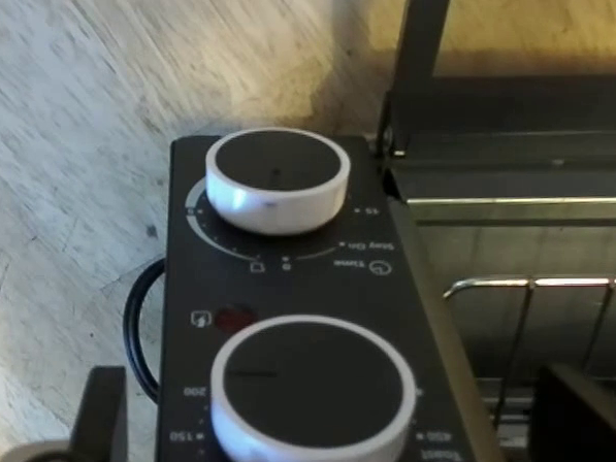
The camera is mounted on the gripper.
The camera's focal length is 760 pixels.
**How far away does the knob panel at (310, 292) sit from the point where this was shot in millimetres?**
Around 201 millimetres

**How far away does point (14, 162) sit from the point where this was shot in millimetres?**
Around 281 millimetres

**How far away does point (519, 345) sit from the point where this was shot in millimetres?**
Around 307 millimetres

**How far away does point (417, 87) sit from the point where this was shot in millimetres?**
Around 256 millimetres

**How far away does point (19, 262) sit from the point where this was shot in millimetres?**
Around 302 millimetres

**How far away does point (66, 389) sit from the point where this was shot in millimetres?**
Around 337 millimetres

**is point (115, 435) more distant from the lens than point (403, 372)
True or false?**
False

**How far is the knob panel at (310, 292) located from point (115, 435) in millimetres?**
Around 85 millimetres

